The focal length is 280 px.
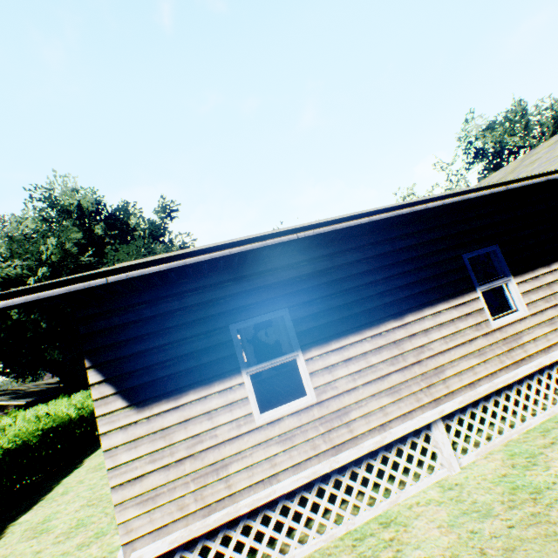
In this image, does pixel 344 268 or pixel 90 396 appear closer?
pixel 344 268

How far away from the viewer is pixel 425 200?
4336 millimetres

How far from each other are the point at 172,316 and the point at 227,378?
51.3 inches

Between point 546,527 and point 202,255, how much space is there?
17.7ft

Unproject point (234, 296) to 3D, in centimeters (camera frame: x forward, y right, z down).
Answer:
(468, -75, 30)

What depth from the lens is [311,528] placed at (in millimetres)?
4598

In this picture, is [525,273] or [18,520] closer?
[525,273]

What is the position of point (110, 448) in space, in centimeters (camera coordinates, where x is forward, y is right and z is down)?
(386, -234, 235)

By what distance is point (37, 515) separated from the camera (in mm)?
8602

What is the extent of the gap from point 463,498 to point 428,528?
0.80m

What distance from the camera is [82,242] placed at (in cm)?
3359

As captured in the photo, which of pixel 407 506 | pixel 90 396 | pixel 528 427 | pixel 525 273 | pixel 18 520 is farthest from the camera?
pixel 90 396

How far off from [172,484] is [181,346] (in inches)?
74.1

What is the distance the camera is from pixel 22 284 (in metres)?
25.4

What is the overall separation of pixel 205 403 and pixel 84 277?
96.6 inches

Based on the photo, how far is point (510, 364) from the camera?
554cm

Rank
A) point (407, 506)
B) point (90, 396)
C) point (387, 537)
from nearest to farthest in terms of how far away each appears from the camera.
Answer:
1. point (387, 537)
2. point (407, 506)
3. point (90, 396)

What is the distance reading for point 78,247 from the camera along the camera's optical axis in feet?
107

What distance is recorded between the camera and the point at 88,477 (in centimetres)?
1065

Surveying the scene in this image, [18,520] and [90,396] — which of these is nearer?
[18,520]

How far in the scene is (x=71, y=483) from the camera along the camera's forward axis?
10555 millimetres

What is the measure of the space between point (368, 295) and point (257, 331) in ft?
32.9

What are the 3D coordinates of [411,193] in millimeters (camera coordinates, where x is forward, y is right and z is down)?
(51250, 24264, -15615)
